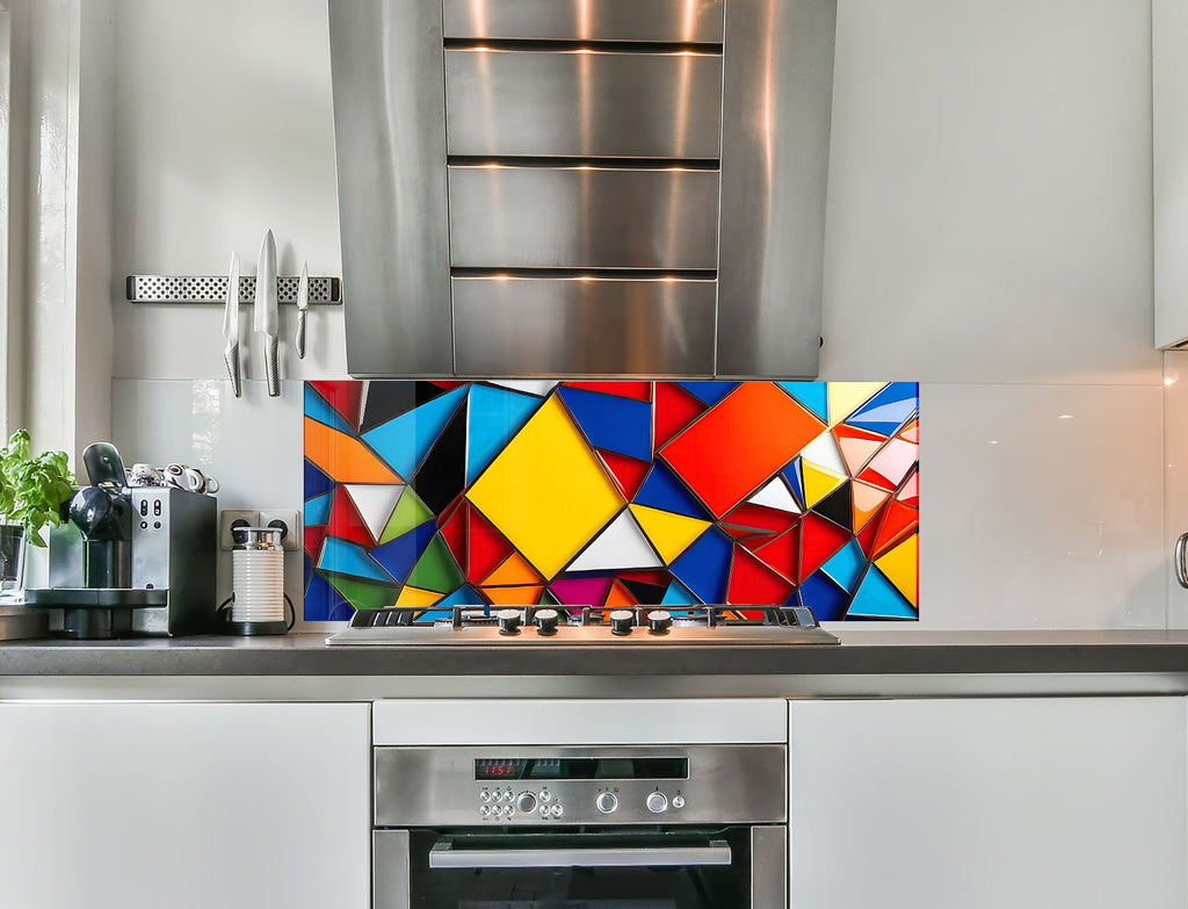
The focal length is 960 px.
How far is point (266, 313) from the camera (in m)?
2.00
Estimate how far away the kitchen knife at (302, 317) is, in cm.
201.2
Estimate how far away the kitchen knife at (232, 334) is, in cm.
199.9
